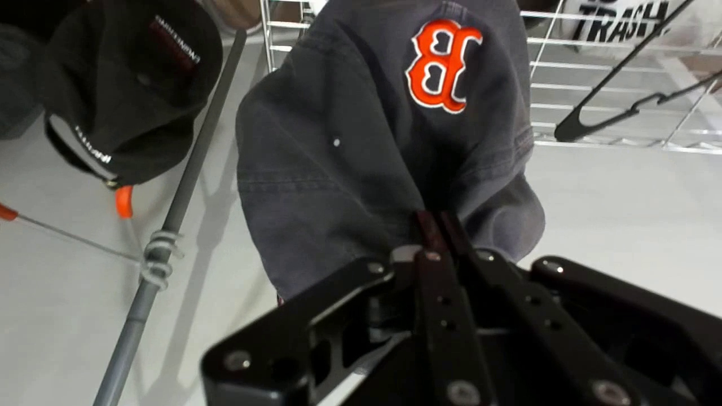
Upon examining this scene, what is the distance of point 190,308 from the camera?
778 millimetres

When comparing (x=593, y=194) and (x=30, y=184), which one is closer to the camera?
(x=593, y=194)

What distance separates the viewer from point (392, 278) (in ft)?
0.40

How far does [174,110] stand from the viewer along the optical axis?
1.467 feet

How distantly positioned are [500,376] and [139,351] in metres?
0.81

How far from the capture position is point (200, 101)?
0.50 meters

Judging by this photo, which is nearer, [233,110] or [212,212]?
[212,212]

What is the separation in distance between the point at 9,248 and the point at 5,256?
23 millimetres

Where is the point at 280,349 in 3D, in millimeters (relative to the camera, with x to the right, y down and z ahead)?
(-18, 31, 89)

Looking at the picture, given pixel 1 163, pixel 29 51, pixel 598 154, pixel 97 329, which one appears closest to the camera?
pixel 29 51

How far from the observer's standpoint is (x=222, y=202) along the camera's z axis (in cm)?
95.1

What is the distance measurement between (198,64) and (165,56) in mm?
50

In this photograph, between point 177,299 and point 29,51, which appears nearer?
point 29,51

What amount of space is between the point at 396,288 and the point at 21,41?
0.67 m

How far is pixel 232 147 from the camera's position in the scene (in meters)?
1.07

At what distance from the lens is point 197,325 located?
754 mm

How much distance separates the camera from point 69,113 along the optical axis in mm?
402

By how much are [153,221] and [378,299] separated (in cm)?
94.7

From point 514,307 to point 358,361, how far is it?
4.7 cm

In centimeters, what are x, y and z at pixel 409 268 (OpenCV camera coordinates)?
(1.4, 2.0, 12.6)

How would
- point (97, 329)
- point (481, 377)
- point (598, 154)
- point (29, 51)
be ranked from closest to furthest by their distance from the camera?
point (481, 377) < point (29, 51) < point (97, 329) < point (598, 154)

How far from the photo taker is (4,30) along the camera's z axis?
535mm

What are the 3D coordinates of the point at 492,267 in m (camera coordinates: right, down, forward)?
(0.038, 0.019, 0.123)
